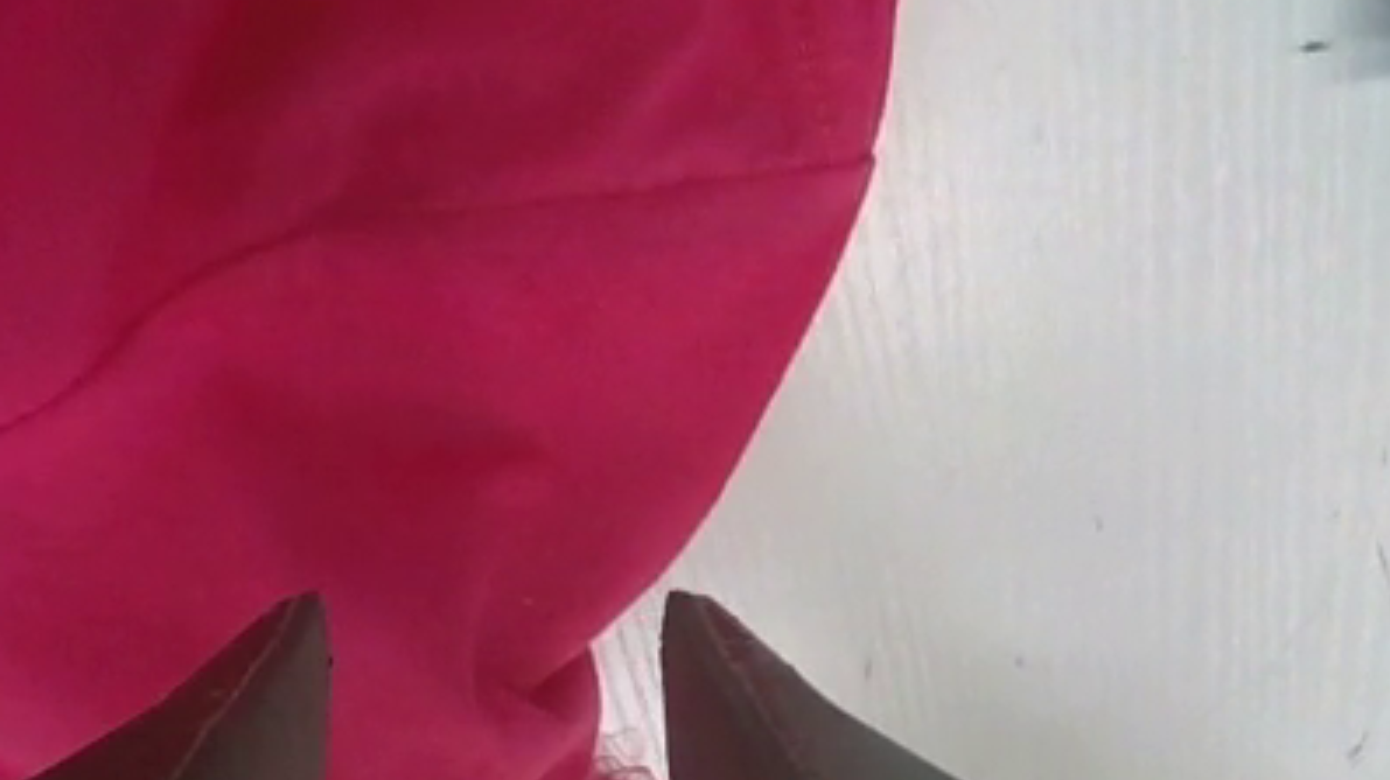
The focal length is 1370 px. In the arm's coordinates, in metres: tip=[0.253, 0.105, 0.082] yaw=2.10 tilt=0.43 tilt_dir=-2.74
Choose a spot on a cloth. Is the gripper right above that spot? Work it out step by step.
Cloth: pixel (85, 134)
Where the gripper would land: (473, 408)
Gap right in the picture ~ -0.050 m
Gap up in the picture ~ 0.043 m
Picture right, in the arm's axes = (cos(yaw), sin(yaw)) = (cos(2.10), sin(2.10)) = (-0.505, 0.863)
Picture up, in the arm's axes = (-sin(yaw), cos(yaw)) = (-0.863, -0.505)
Move = gap right * picture right + gap up * picture up = -0.050 * (-0.505, 0.863) + 0.043 * (-0.863, -0.505) = (-0.012, -0.065) m
New position = tip + move = (0.253, 0.105) + (-0.012, -0.065) = (0.241, 0.040) m
Length of the move = sqrt((-0.012)**2 + (-0.065)**2) = 0.066 m
Lined up (within 0.02 m)? 0.066 >= 0.02, so no
